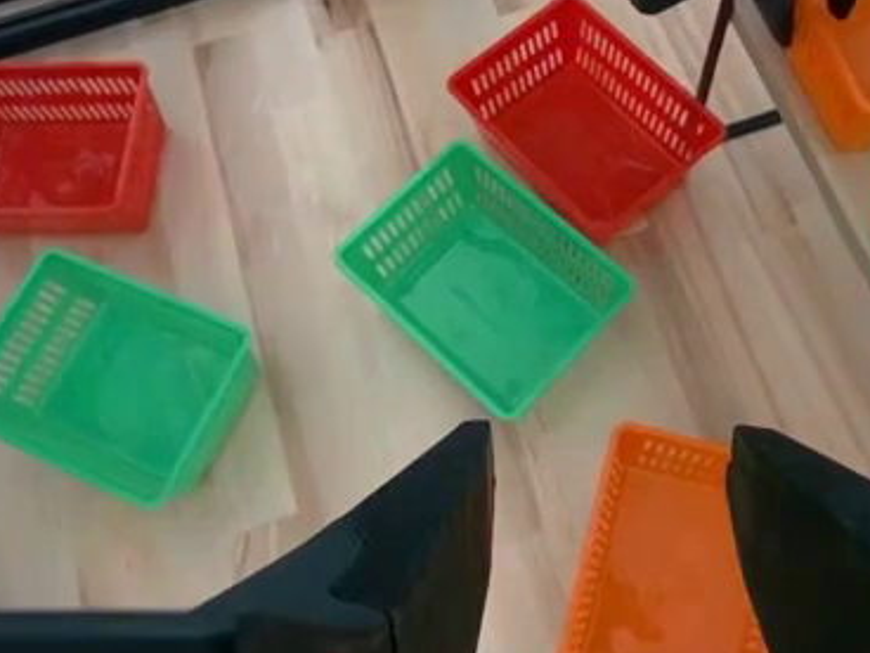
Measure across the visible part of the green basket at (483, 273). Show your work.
Real size ≈ 15.2 cm
Opposite edges: (400, 193), (574, 357)
Size in pixels = √((574 − 400)² + (357 − 193)²) = 239 px
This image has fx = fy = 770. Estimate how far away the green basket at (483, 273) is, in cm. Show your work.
Distance = focal length × real size / size in pixels = 770 × 15.2 / 239 = 49.0 cm
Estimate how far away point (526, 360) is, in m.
0.498
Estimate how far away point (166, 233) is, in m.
0.536
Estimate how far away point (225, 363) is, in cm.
50.0
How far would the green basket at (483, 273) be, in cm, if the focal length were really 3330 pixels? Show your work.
Distance = focal length × real size / size in pixels = 3330 × 15.2 / 239 = 211.8 cm
